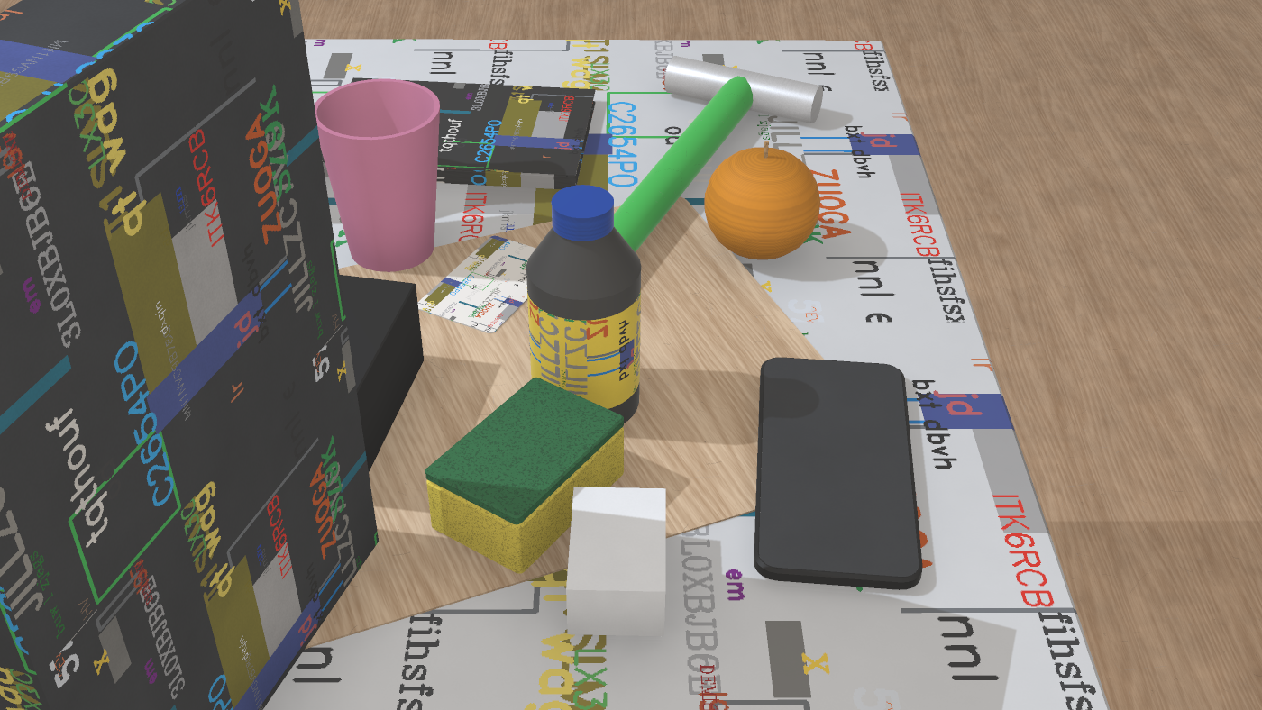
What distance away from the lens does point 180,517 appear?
0.493m

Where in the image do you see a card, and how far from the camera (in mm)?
(483, 286), 825 mm

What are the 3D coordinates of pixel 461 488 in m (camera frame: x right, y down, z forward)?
(-0.077, 0.061, 0.636)

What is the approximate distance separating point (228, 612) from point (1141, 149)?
209.0cm

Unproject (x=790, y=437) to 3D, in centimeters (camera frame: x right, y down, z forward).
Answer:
(8.1, 4.2, 71.1)

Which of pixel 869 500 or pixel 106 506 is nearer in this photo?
pixel 106 506

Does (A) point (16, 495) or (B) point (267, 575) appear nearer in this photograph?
(A) point (16, 495)

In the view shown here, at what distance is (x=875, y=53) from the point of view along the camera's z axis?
3.525ft

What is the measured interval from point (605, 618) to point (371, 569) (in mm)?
116

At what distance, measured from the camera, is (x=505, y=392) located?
2.461ft

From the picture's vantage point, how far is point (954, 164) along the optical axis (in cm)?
227.6

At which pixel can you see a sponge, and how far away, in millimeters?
(524, 473), 644 millimeters

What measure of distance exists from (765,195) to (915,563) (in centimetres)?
25.5

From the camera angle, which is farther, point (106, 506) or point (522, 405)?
point (522, 405)

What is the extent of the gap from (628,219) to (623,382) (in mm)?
158

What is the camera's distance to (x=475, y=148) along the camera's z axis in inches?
36.84

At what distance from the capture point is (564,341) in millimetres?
688

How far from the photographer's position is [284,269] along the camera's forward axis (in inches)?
20.64

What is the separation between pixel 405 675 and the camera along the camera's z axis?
0.602 m
